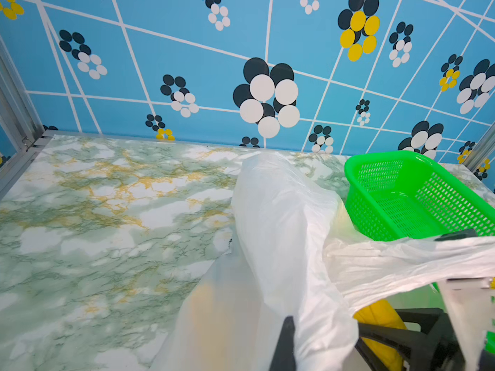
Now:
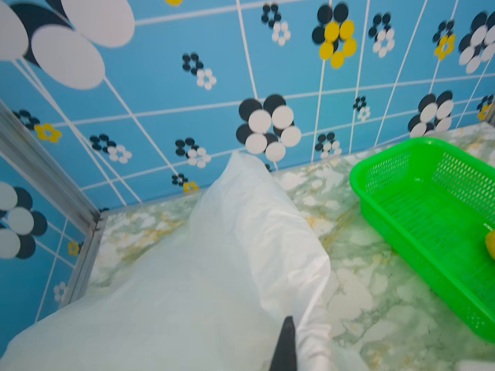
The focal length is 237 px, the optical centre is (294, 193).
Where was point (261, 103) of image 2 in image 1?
[270, 68]
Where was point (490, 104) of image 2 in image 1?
[470, 150]
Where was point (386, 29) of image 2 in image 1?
[406, 40]
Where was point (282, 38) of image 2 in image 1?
[309, 6]
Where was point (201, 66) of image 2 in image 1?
[218, 0]
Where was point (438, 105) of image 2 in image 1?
[429, 134]
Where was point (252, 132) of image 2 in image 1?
[251, 97]
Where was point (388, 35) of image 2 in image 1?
[405, 47]
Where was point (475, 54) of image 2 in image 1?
[471, 97]
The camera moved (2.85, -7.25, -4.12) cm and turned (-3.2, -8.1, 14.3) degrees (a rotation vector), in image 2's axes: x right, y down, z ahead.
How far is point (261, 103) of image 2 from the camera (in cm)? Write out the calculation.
In image 1: (270, 68)
Lens distortion: small, but non-square pixels can throw off triangulation
Depth ≈ 54.0 cm
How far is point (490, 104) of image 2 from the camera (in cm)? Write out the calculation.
In image 1: (470, 150)
Lens distortion: small, but non-square pixels can throw off triangulation
Depth ≈ 74.4 cm
